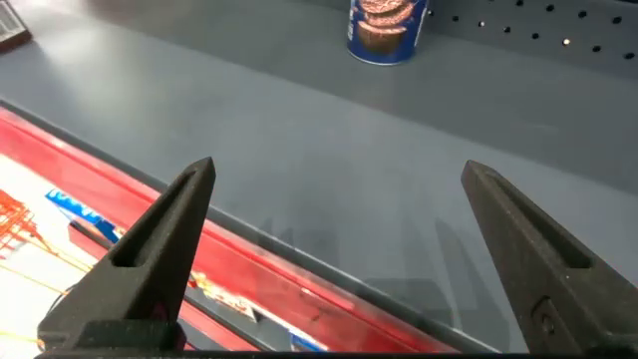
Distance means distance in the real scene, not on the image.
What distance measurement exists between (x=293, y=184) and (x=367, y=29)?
18.9 centimetres

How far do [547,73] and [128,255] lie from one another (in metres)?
0.40

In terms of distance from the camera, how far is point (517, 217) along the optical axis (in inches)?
3.73

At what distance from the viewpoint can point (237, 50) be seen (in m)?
0.35

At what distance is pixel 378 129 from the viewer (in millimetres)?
270

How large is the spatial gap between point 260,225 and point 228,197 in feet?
0.10

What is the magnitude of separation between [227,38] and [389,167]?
246mm

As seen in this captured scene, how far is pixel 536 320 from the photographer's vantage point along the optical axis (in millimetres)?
84

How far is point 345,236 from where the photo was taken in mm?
201

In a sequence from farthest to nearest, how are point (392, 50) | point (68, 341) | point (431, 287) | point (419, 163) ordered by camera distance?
point (392, 50) → point (419, 163) → point (431, 287) → point (68, 341)

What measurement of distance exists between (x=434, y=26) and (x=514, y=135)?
20.5 centimetres

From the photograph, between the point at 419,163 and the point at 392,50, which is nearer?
the point at 419,163

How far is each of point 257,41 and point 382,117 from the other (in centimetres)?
17.6

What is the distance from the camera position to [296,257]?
0.639ft

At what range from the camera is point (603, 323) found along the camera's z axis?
0.212 ft

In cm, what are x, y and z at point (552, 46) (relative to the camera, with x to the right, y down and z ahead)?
(26.3, -14.8, 36.1)

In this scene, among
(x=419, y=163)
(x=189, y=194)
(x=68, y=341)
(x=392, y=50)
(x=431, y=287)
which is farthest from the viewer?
(x=392, y=50)

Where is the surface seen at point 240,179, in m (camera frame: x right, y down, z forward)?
(-0.054, 0.000, 0.230)

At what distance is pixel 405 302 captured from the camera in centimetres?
17.6

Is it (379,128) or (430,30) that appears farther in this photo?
(430,30)

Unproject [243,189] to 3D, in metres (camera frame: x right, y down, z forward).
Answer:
(-0.051, 0.008, 0.224)

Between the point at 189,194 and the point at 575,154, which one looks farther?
the point at 575,154

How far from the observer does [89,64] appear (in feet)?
1.06
